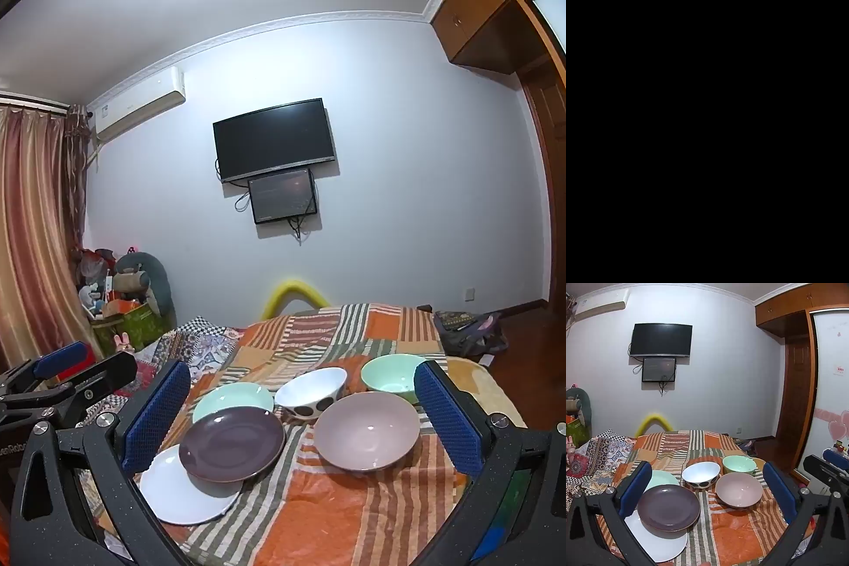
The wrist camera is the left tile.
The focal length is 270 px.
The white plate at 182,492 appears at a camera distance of 321mm.
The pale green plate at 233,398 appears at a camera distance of 570mm.
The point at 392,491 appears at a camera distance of 245mm.
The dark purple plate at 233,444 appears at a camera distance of 401mm.
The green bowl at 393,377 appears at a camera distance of 482mm.
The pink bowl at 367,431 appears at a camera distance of 368mm.
